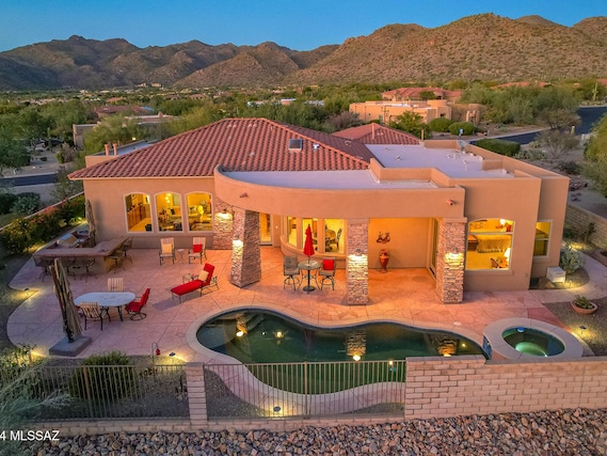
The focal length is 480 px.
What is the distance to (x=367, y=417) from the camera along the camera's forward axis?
32.1 ft

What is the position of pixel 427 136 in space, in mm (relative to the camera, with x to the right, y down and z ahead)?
(12090, -8965, 46944)

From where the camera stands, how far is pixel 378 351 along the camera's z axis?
13067 millimetres

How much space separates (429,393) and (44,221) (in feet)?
62.1

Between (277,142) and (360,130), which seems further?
(360,130)

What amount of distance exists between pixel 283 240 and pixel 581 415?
12558 millimetres

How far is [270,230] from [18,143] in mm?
26296

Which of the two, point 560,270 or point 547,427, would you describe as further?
point 560,270

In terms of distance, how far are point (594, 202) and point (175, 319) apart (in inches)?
972

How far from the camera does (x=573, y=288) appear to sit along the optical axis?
16331 mm

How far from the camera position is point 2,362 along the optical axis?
1206cm

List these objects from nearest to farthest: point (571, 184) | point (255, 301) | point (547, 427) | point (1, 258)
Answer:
point (547, 427), point (255, 301), point (1, 258), point (571, 184)

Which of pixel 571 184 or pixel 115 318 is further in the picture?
pixel 571 184

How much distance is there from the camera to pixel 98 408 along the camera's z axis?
10090 mm

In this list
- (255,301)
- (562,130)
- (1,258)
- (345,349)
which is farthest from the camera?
(562,130)

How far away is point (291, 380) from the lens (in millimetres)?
11347

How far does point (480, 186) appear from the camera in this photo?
1537cm

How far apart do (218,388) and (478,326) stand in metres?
7.58

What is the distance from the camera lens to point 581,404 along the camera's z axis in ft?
33.1

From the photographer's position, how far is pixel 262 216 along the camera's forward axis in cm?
2127

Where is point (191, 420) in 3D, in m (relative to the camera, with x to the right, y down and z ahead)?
(-2.24, 3.84, 9.66)

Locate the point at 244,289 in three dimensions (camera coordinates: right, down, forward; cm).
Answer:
(-202, 213, 1661)

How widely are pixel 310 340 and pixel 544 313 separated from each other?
722 cm
